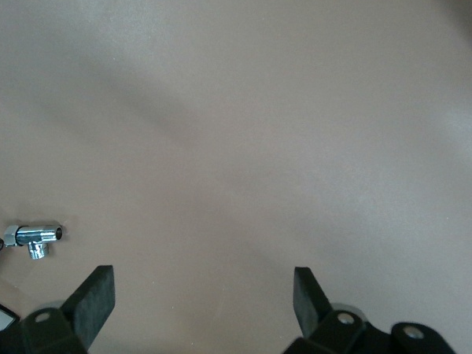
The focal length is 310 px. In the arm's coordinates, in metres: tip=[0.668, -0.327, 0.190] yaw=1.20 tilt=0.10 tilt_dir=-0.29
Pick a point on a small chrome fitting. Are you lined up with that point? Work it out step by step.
Small chrome fitting: at (35, 237)
Going straight down, the gripper lands at: (212, 190)
Gap right in the image ≈ -0.205 m
Gap up in the image ≈ -0.049 m
Image right, in the arm's axes = (cos(yaw), sin(yaw)) = (cos(1.20), sin(1.20)) = (0.362, 0.932)
Image up, in the arm's axes = (-sin(yaw), cos(yaw)) = (-0.932, 0.362)
Move = gap right × image right + gap up × image up = -0.205 × (0.362, 0.932) + (-0.049) × (-0.932, 0.362) = (-0.029, -0.209) m
Target = tip + move = (0.668, -0.327) + (-0.029, -0.209) = (0.639, -0.536) m
Length of the move = √((-0.029)² + (-0.209)²) = 0.211 m
Lined up (within 0.02 m)? 0.211 ≥ 0.02, so no
